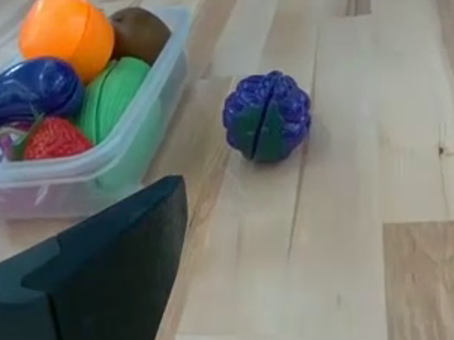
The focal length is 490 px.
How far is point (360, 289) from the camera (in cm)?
20.6
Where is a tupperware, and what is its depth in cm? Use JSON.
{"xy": [56, 187], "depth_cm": 24.9}
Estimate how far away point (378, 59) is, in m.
0.354
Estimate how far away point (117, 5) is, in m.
0.541
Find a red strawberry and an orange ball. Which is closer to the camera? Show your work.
Red strawberry: at (53, 141), depth ≈ 23.7 cm
Orange ball: at (66, 27), depth ≈ 27.8 cm
Compare the depths: 23.7 < 27.8
Answer: red strawberry
